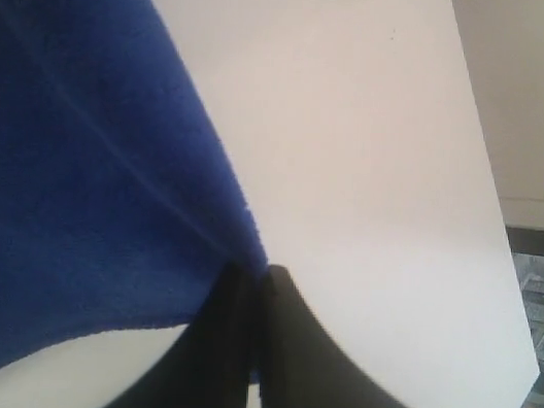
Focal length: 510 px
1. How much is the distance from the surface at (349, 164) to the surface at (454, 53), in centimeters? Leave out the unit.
17.0
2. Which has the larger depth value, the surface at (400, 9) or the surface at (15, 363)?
surface at (400, 9)
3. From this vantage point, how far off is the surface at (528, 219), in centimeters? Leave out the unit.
95.9
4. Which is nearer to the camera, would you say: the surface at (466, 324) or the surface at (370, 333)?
surface at (370, 333)
